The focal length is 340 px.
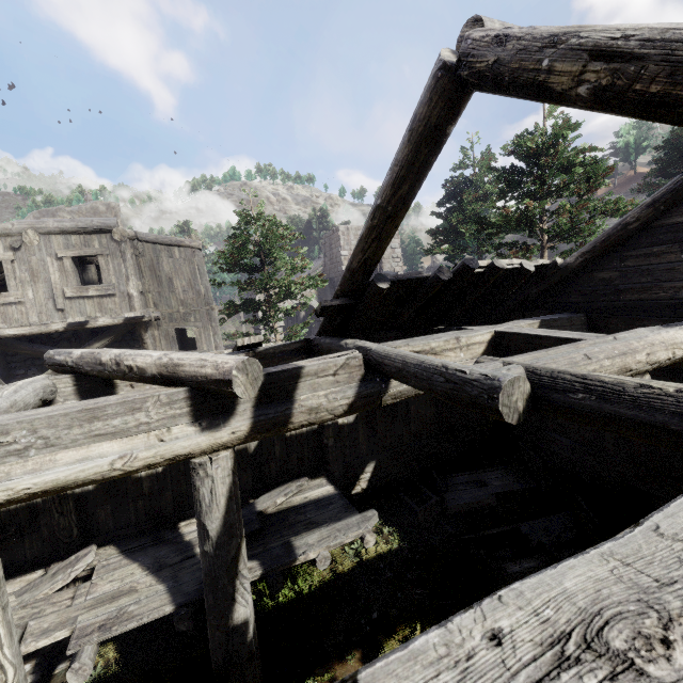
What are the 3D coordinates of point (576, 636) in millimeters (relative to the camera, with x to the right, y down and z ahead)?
(500, 627, 725)

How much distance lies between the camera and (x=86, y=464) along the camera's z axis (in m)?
3.46

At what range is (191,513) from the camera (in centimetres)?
649

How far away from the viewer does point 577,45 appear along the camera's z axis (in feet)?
6.99

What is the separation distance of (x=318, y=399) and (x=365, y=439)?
3.80 meters

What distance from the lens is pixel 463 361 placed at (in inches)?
214

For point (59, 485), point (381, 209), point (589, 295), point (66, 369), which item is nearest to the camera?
point (59, 485)

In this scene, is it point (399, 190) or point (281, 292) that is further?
point (281, 292)

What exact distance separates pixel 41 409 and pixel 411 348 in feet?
14.6

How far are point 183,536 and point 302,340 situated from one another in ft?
13.4

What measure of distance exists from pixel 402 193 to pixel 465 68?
1347 millimetres

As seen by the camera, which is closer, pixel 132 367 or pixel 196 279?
pixel 132 367

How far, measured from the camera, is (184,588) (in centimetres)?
483

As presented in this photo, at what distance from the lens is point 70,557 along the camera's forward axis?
543cm

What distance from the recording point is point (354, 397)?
15.3ft

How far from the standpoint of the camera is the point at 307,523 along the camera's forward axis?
5.99 meters

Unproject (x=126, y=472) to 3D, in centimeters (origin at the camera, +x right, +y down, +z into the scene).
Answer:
(-233, 141, 370)

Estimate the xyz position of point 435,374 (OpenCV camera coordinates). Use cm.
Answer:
(98, 34, 353)

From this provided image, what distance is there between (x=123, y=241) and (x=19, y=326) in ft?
12.4

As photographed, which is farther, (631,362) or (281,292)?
(281,292)

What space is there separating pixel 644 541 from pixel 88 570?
297 inches

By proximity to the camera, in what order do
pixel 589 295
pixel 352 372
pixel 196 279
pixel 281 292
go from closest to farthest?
pixel 352 372 → pixel 589 295 → pixel 196 279 → pixel 281 292

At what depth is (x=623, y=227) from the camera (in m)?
5.94
